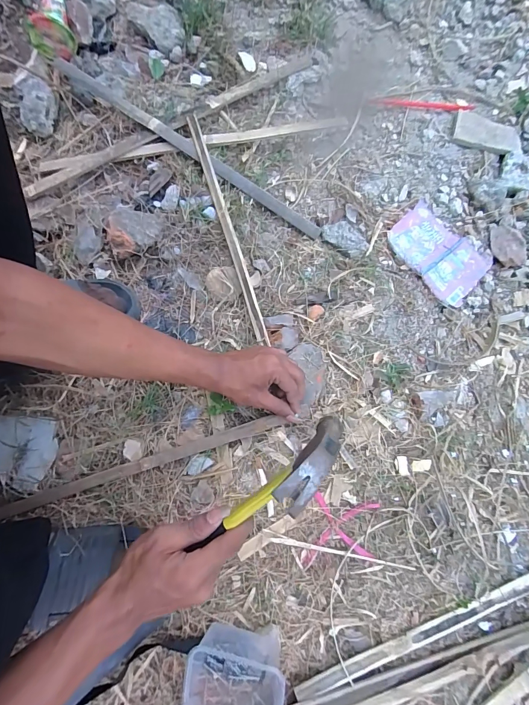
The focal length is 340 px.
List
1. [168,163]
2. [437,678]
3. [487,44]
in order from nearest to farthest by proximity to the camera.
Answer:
[437,678], [168,163], [487,44]

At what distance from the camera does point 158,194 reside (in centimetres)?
54.0

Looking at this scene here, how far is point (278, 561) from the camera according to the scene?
0.427 m

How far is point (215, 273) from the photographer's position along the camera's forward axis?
0.510 meters

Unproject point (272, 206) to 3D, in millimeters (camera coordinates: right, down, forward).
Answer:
(13, -233, 539)

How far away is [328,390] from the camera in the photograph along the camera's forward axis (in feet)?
1.563

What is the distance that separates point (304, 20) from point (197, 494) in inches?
31.57

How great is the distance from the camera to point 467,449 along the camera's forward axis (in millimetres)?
472

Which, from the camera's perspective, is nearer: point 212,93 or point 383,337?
point 383,337

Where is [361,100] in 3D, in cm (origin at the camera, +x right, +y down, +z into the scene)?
(16.6, -43.3, 57.7)

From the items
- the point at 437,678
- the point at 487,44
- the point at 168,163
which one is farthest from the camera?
the point at 487,44

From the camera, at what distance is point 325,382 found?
1.572 ft

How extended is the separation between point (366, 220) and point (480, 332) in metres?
0.248

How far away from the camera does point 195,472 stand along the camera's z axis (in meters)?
0.444

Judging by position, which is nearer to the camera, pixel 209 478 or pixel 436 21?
pixel 209 478

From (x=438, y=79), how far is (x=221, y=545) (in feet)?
2.590

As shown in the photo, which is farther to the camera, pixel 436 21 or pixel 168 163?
pixel 436 21

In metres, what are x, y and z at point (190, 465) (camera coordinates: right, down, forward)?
(-0.098, 0.148, 0.442)

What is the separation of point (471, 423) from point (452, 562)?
0.183 metres

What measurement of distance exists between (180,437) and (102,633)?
21.5cm

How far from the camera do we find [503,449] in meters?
0.474

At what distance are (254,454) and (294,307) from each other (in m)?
0.221

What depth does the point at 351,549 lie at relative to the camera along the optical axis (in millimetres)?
428
